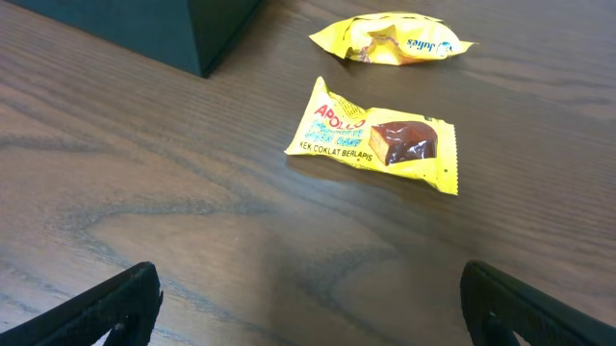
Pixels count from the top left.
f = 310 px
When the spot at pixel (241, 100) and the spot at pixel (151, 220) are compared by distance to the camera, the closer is the spot at pixel (151, 220).
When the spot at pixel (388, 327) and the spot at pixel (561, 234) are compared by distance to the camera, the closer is the spot at pixel (388, 327).
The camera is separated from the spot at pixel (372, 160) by 198 millimetres.
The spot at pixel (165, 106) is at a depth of 213 millimetres.
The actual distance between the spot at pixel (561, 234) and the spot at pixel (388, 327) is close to 141 millimetres.
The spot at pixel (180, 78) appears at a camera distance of 226 millimetres.
